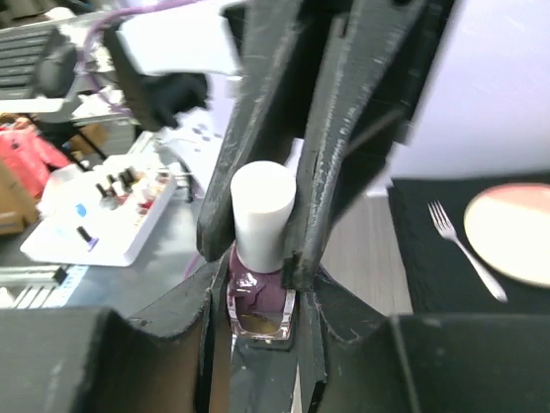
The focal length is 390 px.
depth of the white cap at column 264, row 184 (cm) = 9.5
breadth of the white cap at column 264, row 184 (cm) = 1.3
